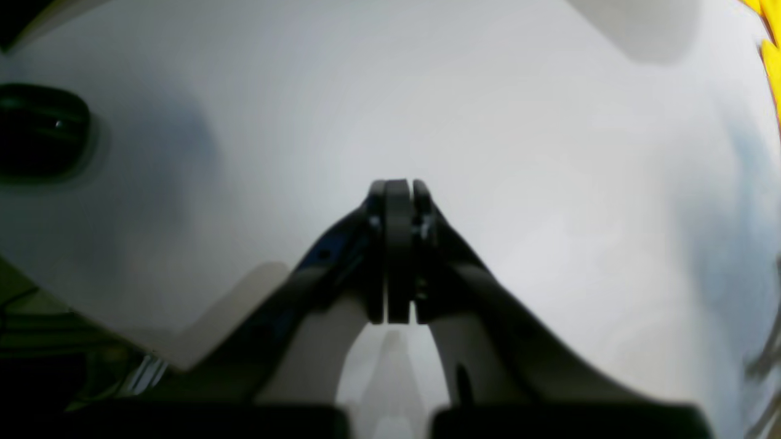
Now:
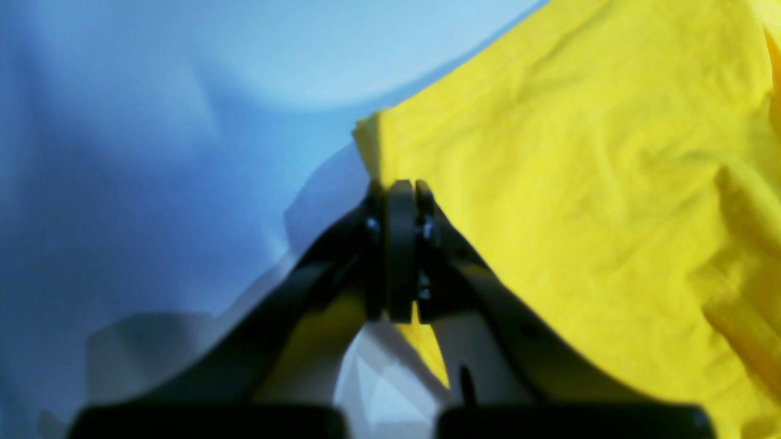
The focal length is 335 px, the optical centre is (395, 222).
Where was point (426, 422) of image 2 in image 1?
hidden
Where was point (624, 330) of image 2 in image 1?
[645, 310]
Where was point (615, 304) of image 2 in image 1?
[640, 293]
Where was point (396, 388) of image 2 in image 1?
hidden
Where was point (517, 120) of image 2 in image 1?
[581, 167]
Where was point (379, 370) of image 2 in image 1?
hidden
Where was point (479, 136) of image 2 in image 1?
[556, 176]
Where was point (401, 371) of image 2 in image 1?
hidden
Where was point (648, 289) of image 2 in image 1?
[663, 286]
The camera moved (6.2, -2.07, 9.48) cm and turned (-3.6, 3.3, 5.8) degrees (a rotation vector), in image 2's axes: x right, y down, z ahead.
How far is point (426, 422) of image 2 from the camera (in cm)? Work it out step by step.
Match in image 1: hidden, so can't triangulate
Depth by eye ≈ 14.2 cm
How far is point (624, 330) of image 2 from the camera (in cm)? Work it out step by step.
Match in image 1: (645, 310)
Lens distortion: small
Corrected for the turn = (645, 310) rotated by (3.6, -3.3, -5.8) degrees = (620, 262)
Parallax in y = 262 − 330 = -68 px
Pixels from centre = 262 − 222 = 40 px
Depth = (focal length × move down − pixels from centre × move ahead) ÷ parallax = (335 × (-2.07) − 40 × 9.48) ÷ (-68) = (-693.45 − 379.2) ÷ (-68) = -1072.65 ÷ (-68) = 15.8 cm
